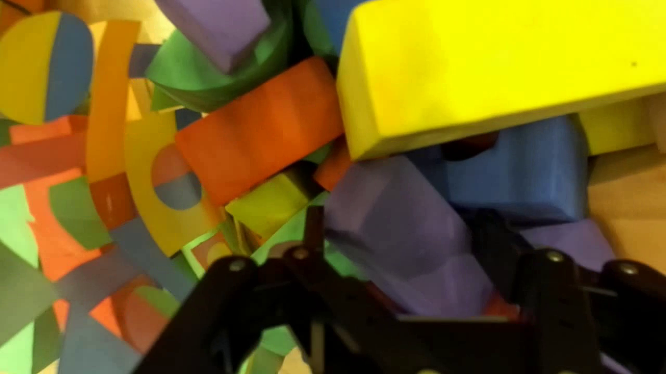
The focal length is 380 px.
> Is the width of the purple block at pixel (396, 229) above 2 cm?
Yes
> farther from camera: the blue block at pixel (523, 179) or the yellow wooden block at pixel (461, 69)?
blue block
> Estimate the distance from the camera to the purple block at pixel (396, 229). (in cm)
15.2
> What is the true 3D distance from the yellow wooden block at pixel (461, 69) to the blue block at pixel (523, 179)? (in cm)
6.3
